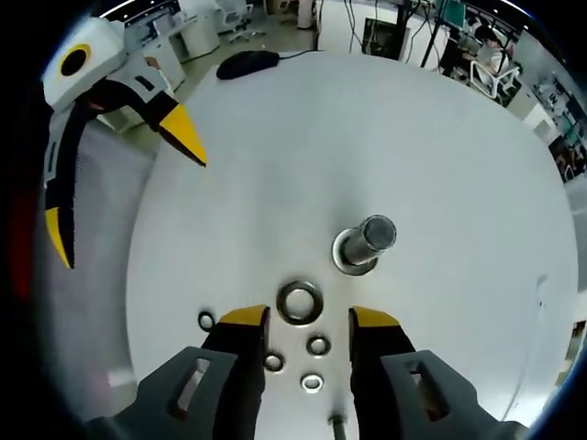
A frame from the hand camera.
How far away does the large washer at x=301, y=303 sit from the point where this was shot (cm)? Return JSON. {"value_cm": 13.8}
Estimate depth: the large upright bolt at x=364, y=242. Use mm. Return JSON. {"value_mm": 89}
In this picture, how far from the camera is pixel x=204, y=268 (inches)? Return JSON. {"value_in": 5.9}
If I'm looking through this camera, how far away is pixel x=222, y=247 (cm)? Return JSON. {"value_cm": 15.6}
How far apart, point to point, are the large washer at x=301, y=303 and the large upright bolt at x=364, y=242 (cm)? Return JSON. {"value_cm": 7.7}
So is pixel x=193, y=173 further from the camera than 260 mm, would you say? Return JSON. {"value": false}
